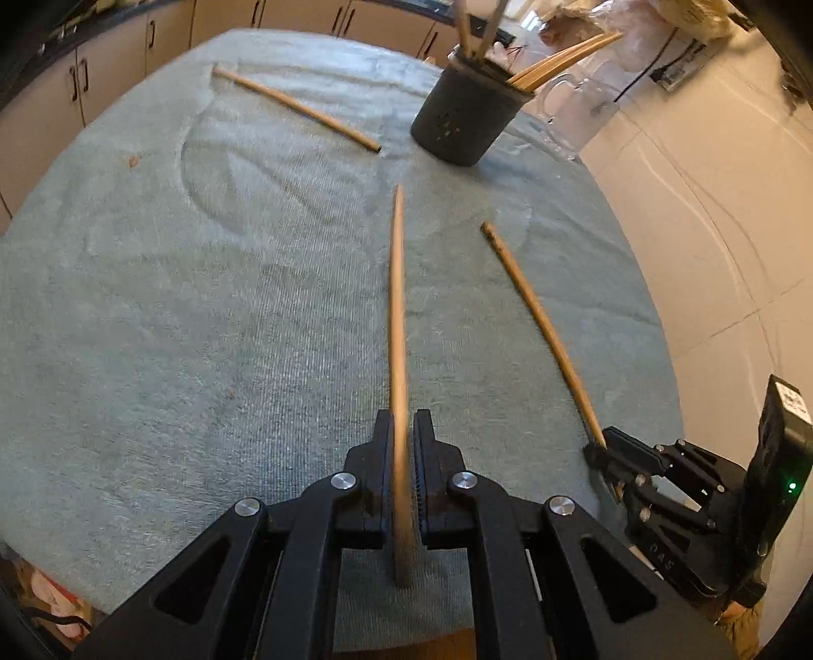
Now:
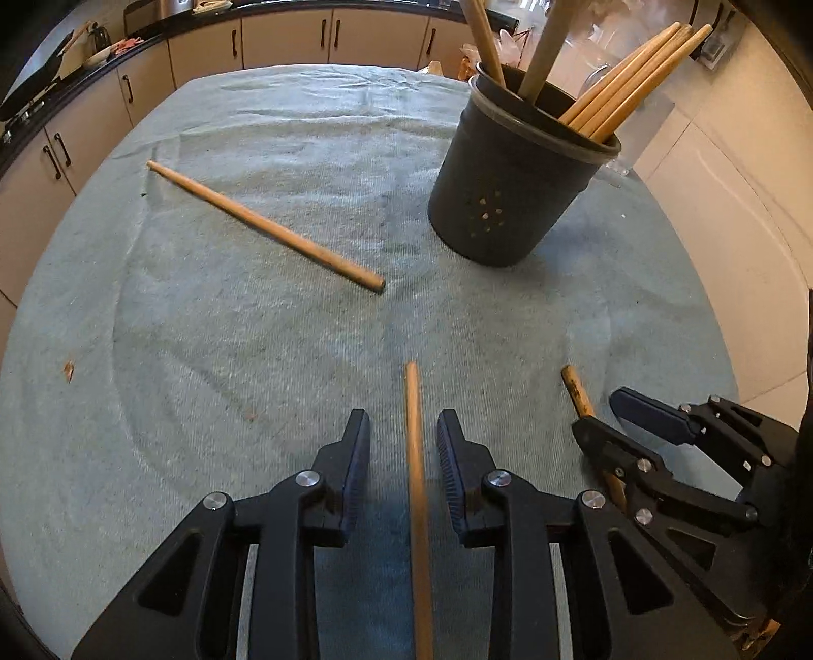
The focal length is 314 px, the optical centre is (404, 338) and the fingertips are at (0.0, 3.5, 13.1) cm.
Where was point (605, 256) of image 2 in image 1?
[536, 188]
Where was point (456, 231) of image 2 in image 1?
[428, 137]
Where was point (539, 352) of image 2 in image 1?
[475, 207]
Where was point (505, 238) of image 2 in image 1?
[459, 147]
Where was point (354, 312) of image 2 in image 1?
[359, 157]
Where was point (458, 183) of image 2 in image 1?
[432, 110]
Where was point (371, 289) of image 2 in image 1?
[371, 149]
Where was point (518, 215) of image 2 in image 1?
[468, 132]
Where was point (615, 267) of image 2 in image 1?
[544, 197]
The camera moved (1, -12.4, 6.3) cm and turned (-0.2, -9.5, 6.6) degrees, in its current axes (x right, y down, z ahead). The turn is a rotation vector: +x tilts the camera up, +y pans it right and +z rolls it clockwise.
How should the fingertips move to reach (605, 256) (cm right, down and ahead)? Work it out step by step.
Same point in image 1: (536, 188)
Lens distortion: too large to triangulate
Estimated depth ≈ 21.5 cm
Right of the camera ≈ 16.7 cm
Down from the camera ≈ -6.8 cm
Offset = (right, down, depth) − fingertips = (16.7, -6.8, 21.5) − (0.0, 3.5, 13.1) = (16.7, -10.3, 8.4) cm
If I closed now, would that point be between the fingertips? no
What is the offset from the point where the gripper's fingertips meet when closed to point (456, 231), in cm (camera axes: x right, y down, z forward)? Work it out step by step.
Same point in image 1: (428, 137)
Lens distortion: too large to triangulate
Estimated depth ≈ 16.9 cm
Right of the camera ≈ 2.9 cm
Down from the camera ≈ -6.1 cm
Offset = (right, down, depth) − fingertips = (2.9, -6.1, 16.9) − (0.0, 3.5, 13.1) = (2.9, -9.6, 3.8) cm
If I closed now, would that point be between the fingertips? no
